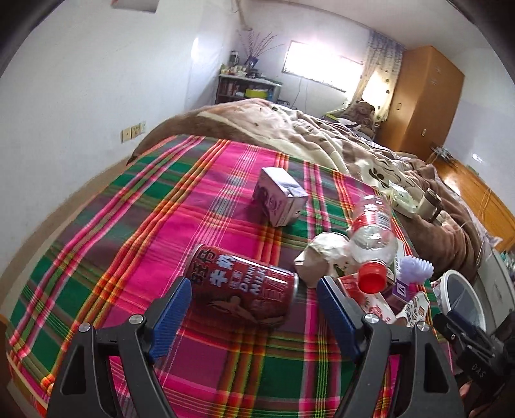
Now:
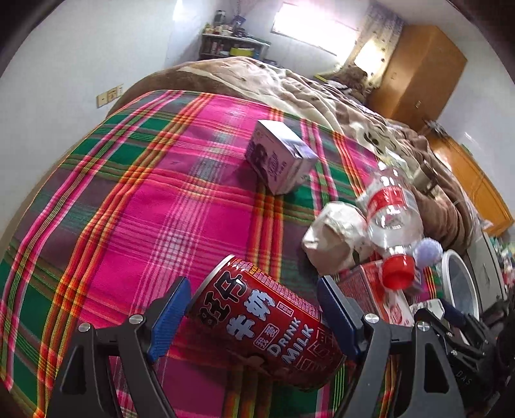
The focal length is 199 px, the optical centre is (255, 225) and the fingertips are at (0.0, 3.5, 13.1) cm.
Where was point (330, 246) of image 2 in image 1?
[313, 262]
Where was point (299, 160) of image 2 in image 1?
[291, 199]
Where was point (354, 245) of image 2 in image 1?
[335, 263]
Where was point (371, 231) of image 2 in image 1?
[352, 251]
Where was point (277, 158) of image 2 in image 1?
[275, 197]
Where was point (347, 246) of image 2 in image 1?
[327, 262]
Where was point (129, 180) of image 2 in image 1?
[161, 210]
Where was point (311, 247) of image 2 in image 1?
[299, 265]
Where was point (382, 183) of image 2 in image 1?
[363, 210]
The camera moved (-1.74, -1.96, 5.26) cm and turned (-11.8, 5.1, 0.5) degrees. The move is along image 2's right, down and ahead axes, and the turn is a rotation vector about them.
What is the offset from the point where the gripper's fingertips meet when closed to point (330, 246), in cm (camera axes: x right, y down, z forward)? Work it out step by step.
In image 1: (313, 262)
Lens distortion: small
Without the rotation = (313, 262) rotated by (11.8, -5.1, -0.5) degrees = (294, 220)
Shift in x = 294 − 330 = -36 px
Pixels from centre = 294 − 255 = 39 px
Depth = (focal length × move right − pixels from centre × move ahead) / shift = (199 × (-1.74) − 39 × 5.26) / (-36) = (-346.26 − 205.14) / (-36) = -551.4 / (-36) = 15.3 cm
Right of the camera ≈ 6.1 cm
Down from the camera ≈ 1.7 cm
Offset = (right, down, depth) − fingertips = (6.1, 1.7, 15.3) − (0.0, 3.5, 13.1) = (6.1, -1.8, 2.2) cm
Between the fingers? no
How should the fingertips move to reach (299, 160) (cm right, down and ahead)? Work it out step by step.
In image 1: (291, 199)
Lens distortion: small
Without the rotation = (291, 199) rotated by (11.8, -5.1, -0.5) degrees = (274, 156)
Shift in x = 274 − 299 = -25 px
Pixels from centre = 274 − 255 = 19 px
Depth = (focal length × move right − pixels from centre × move ahead) / shift = (199 × (-1.74) − 19 × 5.26) / (-25) = (-346.26 − 99.94) / (-25) = -446.2 / (-25) = 17.8 cm
Right of the camera ≈ 4.2 cm
Down from the camera ≈ -6.2 cm
Offset = (right, down, depth) − fingertips = (4.2, -6.2, 17.8) − (0.0, 3.5, 13.1) = (4.2, -9.7, 4.7) cm
Between the fingers? no
